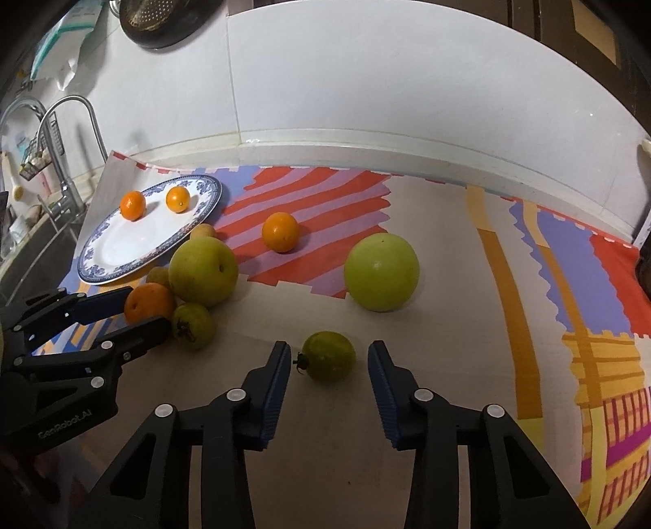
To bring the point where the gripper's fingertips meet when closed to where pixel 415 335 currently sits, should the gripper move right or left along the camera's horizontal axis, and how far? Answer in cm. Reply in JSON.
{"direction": "right", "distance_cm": 5.4}

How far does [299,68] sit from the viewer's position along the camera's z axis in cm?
21.7

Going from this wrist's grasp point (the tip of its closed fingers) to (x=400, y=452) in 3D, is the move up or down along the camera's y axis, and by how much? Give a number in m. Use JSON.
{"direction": "down", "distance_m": 0.052}

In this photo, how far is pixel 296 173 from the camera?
29.7cm

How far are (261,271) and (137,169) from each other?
0.35 meters

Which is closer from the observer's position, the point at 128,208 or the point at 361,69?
the point at 361,69

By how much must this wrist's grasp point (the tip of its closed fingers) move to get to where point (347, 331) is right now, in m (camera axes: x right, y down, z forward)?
(0.010, -0.004, 0.025)

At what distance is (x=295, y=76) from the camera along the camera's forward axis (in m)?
0.23

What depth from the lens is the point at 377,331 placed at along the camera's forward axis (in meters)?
0.15

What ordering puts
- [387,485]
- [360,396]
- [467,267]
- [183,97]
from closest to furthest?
1. [387,485]
2. [360,396]
3. [467,267]
4. [183,97]

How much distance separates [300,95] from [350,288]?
250 millimetres

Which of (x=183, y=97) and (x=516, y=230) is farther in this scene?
(x=183, y=97)

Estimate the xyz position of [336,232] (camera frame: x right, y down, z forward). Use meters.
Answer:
(0.006, -0.043, 0.222)

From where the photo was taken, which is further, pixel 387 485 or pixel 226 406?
pixel 387 485

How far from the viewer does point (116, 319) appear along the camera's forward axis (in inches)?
6.15

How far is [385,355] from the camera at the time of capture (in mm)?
98

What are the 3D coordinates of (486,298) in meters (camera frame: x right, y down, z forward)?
(0.122, 0.015, 0.167)

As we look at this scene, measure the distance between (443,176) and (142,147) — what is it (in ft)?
1.67

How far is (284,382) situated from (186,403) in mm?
76

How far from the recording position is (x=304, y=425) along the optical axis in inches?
4.54

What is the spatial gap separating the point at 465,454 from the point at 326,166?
32.0 centimetres

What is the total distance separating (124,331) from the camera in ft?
0.33

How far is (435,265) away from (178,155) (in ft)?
1.33

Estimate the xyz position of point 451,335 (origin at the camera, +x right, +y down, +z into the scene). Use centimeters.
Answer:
(8.0, 3.6, 14.9)

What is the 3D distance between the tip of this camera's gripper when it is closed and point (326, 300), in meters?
0.05

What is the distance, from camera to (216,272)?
0.479ft

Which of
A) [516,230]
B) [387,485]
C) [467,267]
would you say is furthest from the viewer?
[516,230]
